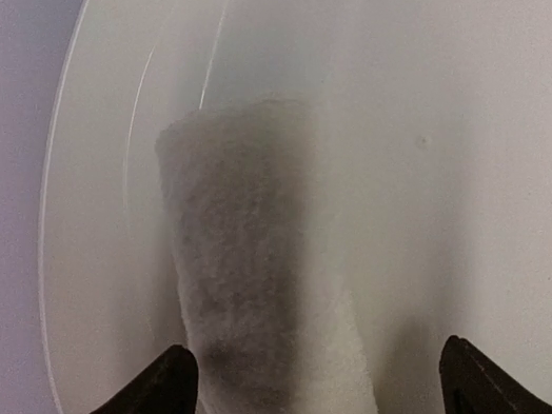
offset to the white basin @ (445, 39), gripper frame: 4.5 cm to the right, then 8.3 cm up, then 6.5 cm forward
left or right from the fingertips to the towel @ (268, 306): Left
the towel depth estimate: 12.5 cm
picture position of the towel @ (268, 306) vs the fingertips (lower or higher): Higher
